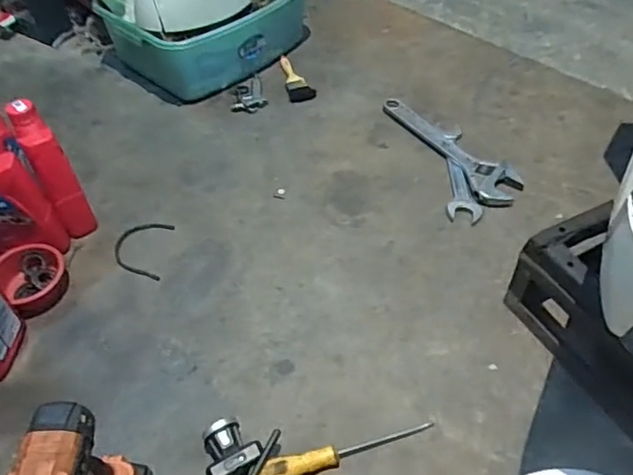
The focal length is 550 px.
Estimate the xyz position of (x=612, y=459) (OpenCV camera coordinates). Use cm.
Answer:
(39.2, 29.3, 72.9)

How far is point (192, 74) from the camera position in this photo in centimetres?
123.4

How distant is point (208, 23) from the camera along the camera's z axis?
129.5cm

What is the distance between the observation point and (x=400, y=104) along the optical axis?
126.2cm

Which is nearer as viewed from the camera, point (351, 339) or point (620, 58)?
point (351, 339)

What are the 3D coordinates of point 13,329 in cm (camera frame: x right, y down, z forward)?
(-46.7, 14.2, 84.9)

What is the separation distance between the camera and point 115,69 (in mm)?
1412

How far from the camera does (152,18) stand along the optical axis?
121.1 centimetres

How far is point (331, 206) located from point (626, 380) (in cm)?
55.8

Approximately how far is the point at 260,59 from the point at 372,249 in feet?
2.072

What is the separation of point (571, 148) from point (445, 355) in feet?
1.978

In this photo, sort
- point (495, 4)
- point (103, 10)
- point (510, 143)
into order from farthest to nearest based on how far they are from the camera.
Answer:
point (495, 4) > point (103, 10) > point (510, 143)

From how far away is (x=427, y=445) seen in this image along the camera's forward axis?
0.738m

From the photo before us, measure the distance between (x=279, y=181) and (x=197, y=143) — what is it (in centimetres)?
22.9

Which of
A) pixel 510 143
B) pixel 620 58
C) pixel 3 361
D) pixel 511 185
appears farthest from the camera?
pixel 620 58

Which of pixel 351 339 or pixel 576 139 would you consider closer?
pixel 351 339

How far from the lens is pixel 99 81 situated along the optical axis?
1391 millimetres

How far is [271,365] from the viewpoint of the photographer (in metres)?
0.836

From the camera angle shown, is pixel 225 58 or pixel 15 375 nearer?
pixel 15 375

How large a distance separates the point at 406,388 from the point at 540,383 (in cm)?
19.7

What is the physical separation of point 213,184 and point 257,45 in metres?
0.409

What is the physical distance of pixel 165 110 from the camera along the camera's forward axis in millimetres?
1289

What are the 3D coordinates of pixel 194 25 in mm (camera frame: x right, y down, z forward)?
(-282, -491, 1276)
